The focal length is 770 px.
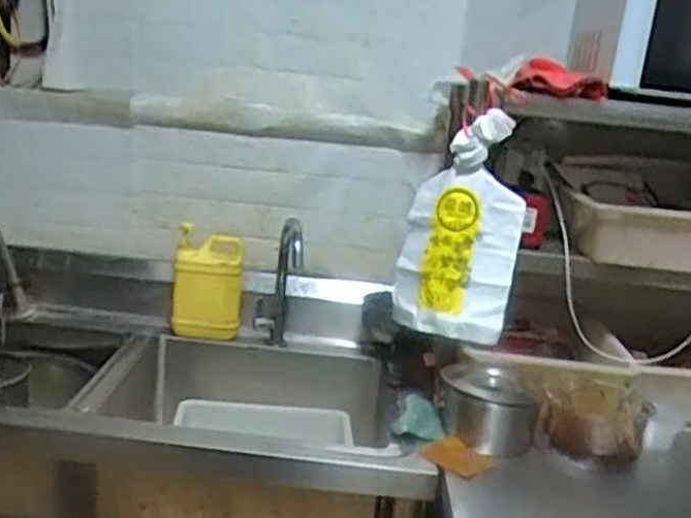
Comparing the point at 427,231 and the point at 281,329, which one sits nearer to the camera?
the point at 427,231

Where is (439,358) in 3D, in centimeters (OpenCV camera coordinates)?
(17.4, 18.5, 142.7)

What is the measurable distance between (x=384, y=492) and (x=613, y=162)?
952 mm

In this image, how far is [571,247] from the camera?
1.514 metres

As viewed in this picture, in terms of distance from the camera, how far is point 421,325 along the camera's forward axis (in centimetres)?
141.8

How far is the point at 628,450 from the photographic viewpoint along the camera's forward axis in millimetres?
1307

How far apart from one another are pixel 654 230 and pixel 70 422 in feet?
3.599

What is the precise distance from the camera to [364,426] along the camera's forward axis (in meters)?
1.765

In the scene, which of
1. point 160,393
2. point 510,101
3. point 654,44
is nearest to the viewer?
point 654,44

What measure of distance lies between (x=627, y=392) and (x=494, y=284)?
31.2 centimetres

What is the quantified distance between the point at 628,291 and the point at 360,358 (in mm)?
592

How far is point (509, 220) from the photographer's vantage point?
1.398 m

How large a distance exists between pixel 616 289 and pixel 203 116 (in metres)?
0.973

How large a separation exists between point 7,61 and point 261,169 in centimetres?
59.1

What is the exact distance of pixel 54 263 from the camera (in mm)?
1748

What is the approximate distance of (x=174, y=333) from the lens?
1731 millimetres

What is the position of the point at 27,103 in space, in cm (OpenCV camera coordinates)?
(-69.8, -34.1, 166.4)

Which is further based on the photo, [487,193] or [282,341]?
[282,341]

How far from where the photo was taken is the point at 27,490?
1.313 meters

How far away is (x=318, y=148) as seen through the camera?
179.8cm

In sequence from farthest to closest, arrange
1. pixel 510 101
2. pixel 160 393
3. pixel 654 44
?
1. pixel 160 393
2. pixel 510 101
3. pixel 654 44

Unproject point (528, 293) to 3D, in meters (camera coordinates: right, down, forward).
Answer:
(0.384, 0.073, 1.619)
